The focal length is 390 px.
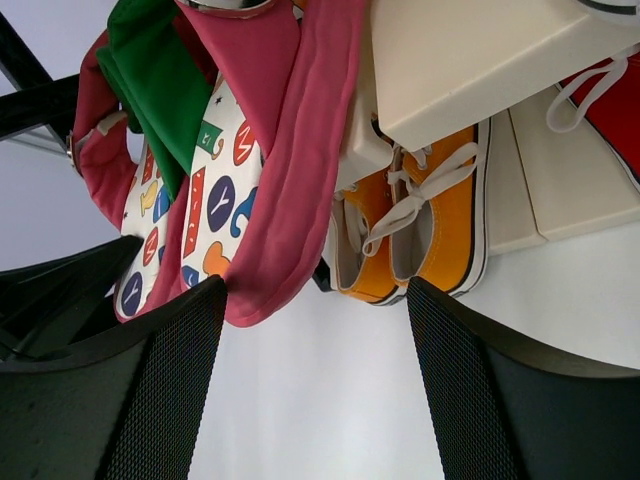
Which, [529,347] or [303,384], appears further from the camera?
[303,384]

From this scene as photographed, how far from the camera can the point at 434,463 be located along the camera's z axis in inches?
13.97

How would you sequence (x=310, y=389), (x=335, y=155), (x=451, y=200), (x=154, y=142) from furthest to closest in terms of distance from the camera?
(x=310, y=389)
(x=451, y=200)
(x=154, y=142)
(x=335, y=155)

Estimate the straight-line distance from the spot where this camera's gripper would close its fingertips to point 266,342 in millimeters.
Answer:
448

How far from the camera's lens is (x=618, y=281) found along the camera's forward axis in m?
0.28

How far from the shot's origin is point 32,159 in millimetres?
697

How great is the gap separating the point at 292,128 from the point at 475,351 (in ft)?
0.36

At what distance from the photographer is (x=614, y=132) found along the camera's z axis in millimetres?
247

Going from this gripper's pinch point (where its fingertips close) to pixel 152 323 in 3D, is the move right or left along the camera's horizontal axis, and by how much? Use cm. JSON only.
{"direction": "left", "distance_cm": 4.0}

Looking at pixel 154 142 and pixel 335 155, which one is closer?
pixel 335 155

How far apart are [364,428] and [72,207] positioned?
2.145ft

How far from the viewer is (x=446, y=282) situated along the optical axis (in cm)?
30.9

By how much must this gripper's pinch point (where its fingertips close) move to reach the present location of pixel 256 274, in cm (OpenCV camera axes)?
(-2.2, -0.4, 0.3)

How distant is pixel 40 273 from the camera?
0.737ft

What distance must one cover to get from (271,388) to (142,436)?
488mm

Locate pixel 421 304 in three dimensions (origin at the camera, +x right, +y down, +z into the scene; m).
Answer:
(0.034, 0.022, 0.135)

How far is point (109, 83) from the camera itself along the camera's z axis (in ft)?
0.78

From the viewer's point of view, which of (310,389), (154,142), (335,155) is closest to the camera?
(335,155)

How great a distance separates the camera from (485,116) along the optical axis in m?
0.15

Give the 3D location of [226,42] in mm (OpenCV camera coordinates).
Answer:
(-35, -74, 145)

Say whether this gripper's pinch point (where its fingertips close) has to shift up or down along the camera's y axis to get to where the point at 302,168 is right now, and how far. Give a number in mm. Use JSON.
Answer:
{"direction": "up", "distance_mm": 46}

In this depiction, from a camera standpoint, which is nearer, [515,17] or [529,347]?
[529,347]

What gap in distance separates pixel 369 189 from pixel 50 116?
268mm

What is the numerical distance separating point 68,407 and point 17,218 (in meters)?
0.78

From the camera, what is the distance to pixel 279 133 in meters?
0.16

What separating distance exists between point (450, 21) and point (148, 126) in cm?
15.6

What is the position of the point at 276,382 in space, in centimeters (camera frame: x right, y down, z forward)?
(-6.2, 19.6, 53.6)
